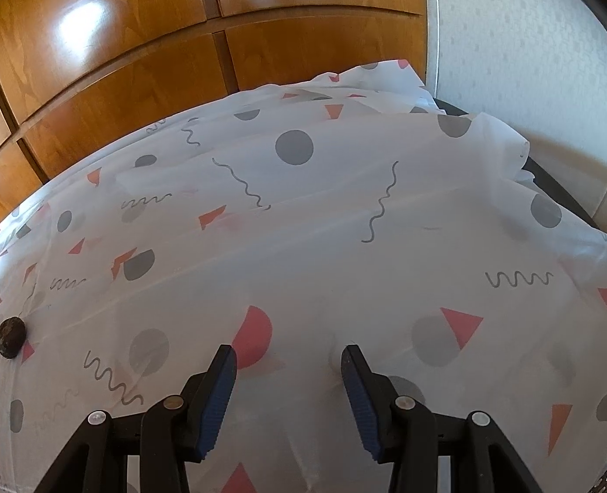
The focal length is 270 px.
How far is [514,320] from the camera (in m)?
0.12

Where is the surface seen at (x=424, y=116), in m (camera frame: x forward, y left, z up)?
(0.182, -0.097, 0.106)

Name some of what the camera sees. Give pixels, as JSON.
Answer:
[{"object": "lone dark fruit", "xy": [11, 337]}]

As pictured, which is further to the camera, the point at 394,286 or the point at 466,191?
the point at 466,191

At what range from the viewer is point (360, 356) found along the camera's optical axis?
0.10m

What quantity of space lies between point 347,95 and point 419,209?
226mm

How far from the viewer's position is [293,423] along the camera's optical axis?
10.1 centimetres

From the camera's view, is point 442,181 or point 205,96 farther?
point 205,96

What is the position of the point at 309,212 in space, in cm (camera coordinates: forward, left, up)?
(19.3, -0.4, 2.4)

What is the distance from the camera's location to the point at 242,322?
14.0 cm

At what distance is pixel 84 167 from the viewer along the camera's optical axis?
317mm

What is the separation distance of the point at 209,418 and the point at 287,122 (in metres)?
0.29

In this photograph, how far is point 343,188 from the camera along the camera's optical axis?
0.20m

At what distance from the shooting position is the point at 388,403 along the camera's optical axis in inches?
2.83

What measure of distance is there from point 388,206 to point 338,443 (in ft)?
0.51

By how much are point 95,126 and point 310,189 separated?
0.39 m

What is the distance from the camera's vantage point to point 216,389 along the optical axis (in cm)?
8.1

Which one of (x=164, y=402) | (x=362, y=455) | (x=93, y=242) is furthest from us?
(x=93, y=242)
